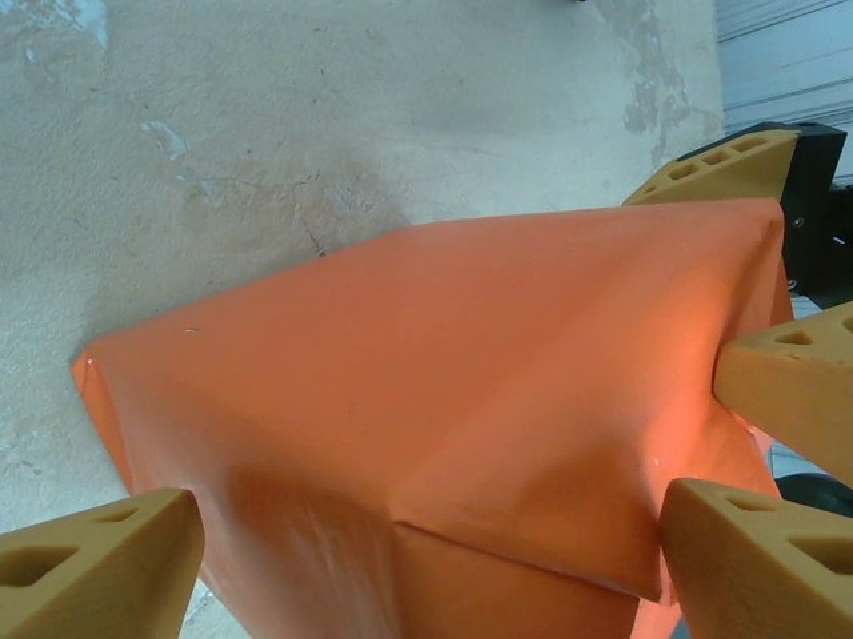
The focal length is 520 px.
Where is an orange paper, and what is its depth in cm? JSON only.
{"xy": [428, 429], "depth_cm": 7.4}
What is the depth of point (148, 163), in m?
0.173
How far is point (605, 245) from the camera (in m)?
0.131
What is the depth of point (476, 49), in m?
0.278
